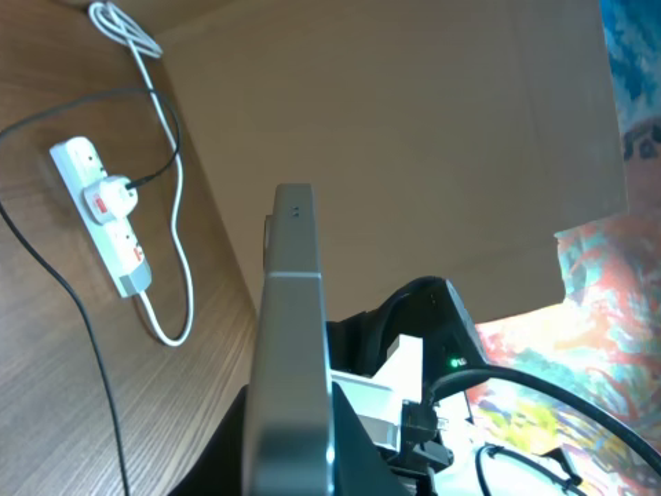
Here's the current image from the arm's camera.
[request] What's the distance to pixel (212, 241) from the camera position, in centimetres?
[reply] 88.0 cm.
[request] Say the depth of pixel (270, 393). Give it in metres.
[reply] 0.066 m.
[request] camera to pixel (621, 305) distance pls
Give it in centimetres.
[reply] 225.7 cm.
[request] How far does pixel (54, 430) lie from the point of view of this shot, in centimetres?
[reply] 39.6 cm.
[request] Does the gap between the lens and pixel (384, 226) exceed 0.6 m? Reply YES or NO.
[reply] YES.
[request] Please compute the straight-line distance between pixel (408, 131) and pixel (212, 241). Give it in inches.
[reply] 17.3 in.
